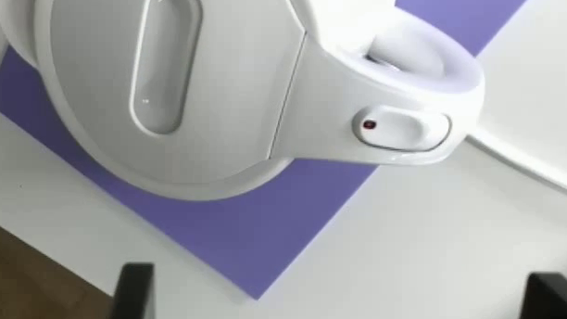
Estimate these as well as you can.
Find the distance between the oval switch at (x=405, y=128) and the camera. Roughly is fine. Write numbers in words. Twenty-six centimetres
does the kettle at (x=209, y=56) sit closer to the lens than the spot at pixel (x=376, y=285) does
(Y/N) Y
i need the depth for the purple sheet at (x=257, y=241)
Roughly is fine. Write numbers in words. Fifty centimetres
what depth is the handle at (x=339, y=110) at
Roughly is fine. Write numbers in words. Twenty-six centimetres
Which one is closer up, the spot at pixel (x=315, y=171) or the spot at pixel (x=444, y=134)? The spot at pixel (x=444, y=134)
